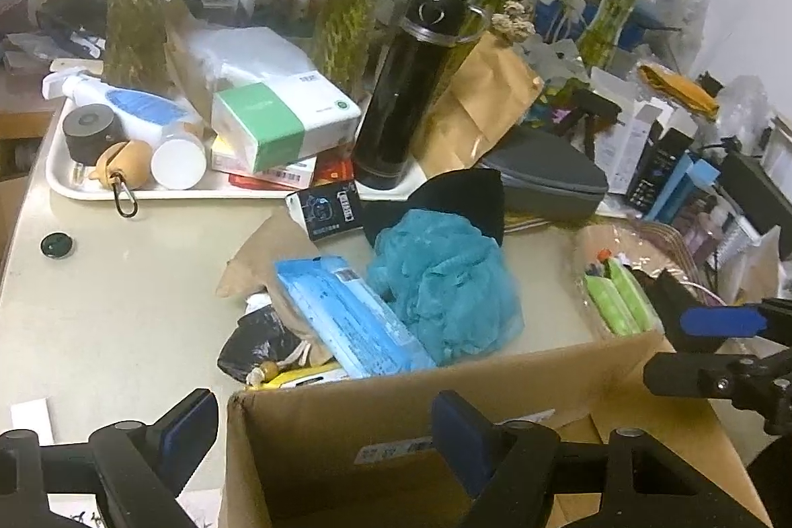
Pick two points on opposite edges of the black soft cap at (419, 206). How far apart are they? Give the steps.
Physical size ≈ 14.3 cm
Edges: (363, 207), (505, 205)
Size in the image = √((505 − 363)² + (207 − 205)²) = 142 px
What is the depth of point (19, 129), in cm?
69.2
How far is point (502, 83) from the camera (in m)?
0.525
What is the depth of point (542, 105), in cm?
69.9
